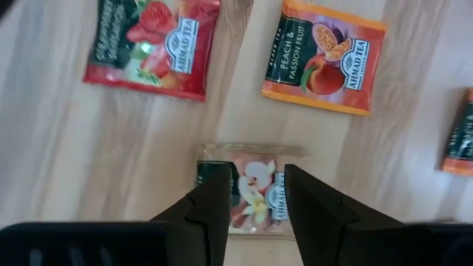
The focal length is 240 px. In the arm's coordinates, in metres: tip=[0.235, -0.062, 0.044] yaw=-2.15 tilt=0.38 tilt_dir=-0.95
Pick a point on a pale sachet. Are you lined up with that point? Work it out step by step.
Pale sachet: at (254, 201)
Where the gripper would land: (242, 163)
Gap right in the image ≈ 0.009 m
Gap up in the image ≈ -0.026 m
Image right, in the arm's axes = (cos(yaw), sin(yaw)) = (cos(-2.15), sin(-2.15)) = (-0.547, -0.837)
Image up, in the arm's axes = (-sin(yaw), cos(yaw)) = (0.837, -0.547)
Move = gap right * image right + gap up * image up = 0.009 * (-0.547, -0.837) + (-0.026) * (0.837, -0.547) = (-0.027, 0.007) m
New position = tip + move = (0.235, -0.062) + (-0.027, 0.007) = (0.208, -0.055) m
Distance to move = sqrt((-0.027)^2 + 0.007^2) = 0.028 m
Lined up (within 0.02 m)? 0.028 >= 0.02, so no
